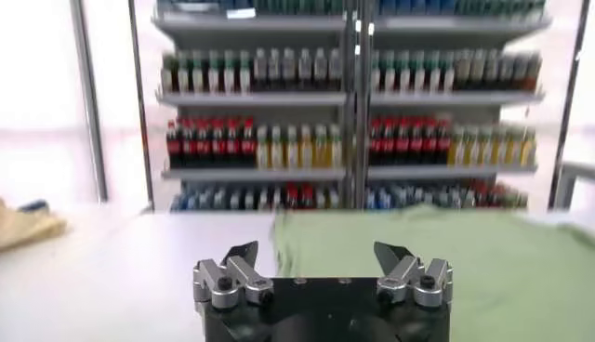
<question>What is the depth separation between the surface at (147, 160) and the surface at (284, 193), the farther of the two?</question>
<answer>Approximately 0.26 m.</answer>
<question>So how far away from us is the surface at (412, 137) in this picture?</question>
<answer>Approximately 1.51 m.</answer>
<question>What's the camera depth reading for the surface at (246, 66)?</question>
<answer>Approximately 1.42 m.</answer>
<question>Say the depth of the surface at (457, 190).</question>
<answer>Approximately 1.63 m.</answer>
<question>Find the depth of the surface at (31, 128).</question>
<answer>Approximately 1.86 m.</answer>
<question>Camera-to-surface at (556, 86) range?</question>
<answer>Approximately 1.51 m.</answer>
